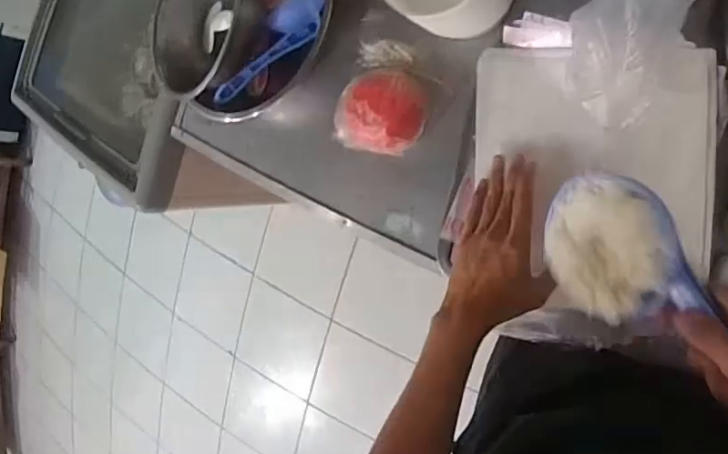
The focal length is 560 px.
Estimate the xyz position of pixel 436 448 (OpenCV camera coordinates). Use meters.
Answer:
(0.054, 0.198, 0.474)

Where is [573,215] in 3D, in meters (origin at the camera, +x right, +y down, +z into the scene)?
(0.136, -0.007, 0.346)

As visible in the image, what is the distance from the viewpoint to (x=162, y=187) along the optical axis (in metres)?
0.84

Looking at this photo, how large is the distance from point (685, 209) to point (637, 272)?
220mm

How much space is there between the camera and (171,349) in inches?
76.45

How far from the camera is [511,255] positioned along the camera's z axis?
513 millimetres

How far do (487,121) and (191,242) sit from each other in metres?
1.46

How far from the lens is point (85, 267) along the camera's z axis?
6.956 feet

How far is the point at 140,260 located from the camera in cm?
196.3

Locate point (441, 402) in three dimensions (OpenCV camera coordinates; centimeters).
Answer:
(6.3, 15.9, 48.7)

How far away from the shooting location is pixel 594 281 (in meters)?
0.35

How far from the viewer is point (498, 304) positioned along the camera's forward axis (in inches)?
20.21

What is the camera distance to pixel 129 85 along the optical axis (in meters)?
0.91

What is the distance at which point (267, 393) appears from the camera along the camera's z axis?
1780 mm
